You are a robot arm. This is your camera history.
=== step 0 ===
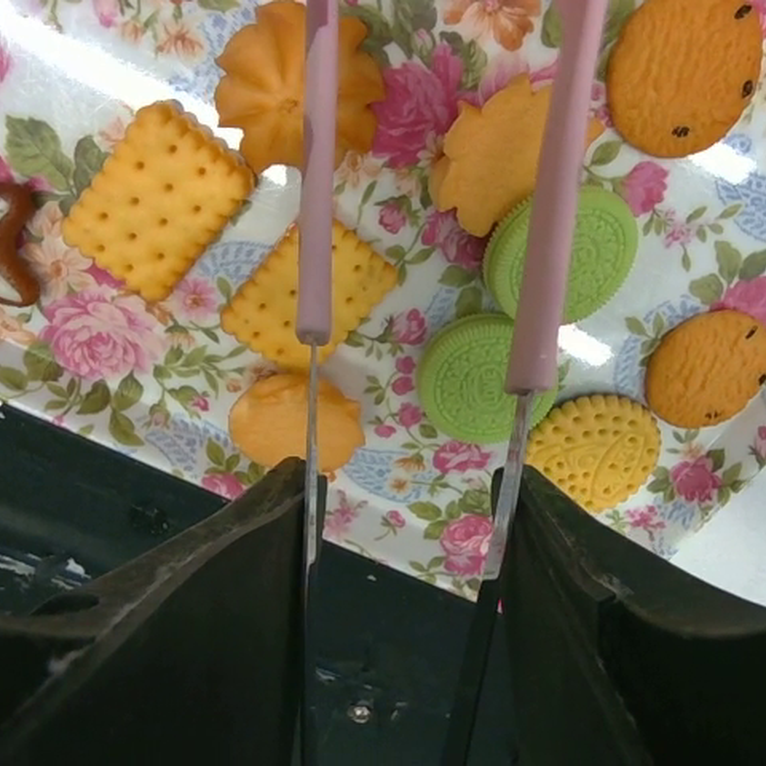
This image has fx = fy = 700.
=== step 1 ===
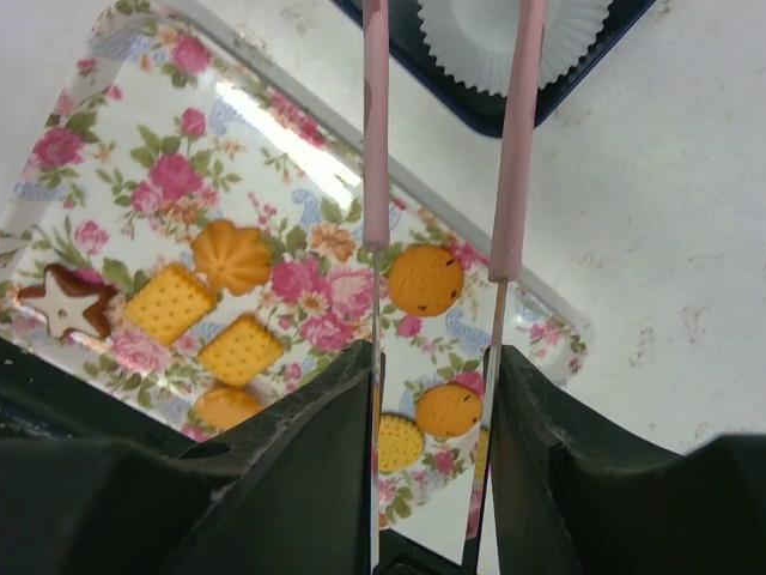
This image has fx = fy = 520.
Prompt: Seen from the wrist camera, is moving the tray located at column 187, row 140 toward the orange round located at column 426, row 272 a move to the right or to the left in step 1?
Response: Right

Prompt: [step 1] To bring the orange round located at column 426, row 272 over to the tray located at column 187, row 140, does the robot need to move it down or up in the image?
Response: Up

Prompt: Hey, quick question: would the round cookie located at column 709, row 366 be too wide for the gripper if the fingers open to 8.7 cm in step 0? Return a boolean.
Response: False

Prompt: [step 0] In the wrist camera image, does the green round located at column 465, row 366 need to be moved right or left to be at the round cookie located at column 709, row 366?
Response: Right

